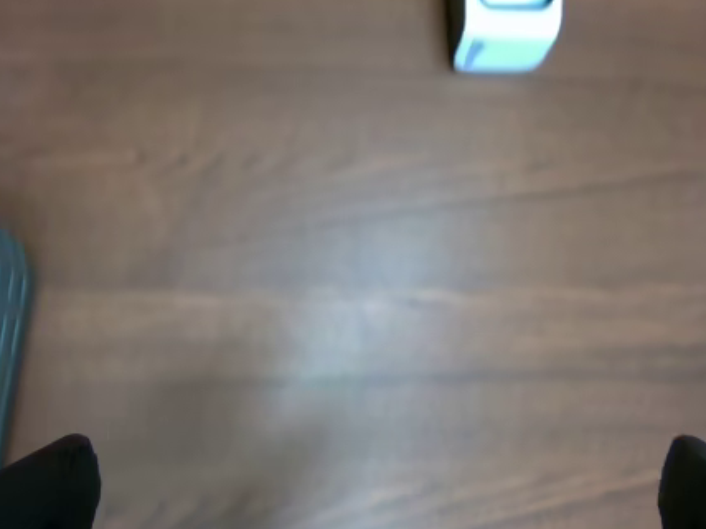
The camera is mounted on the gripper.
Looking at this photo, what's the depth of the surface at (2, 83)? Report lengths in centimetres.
46.5
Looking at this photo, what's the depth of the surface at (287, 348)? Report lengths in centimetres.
44.9
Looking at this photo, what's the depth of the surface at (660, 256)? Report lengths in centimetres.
50.5
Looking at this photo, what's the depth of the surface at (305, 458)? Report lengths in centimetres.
43.3
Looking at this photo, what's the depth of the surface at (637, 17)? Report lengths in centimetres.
55.6
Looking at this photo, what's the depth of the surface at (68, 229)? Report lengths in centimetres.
44.7
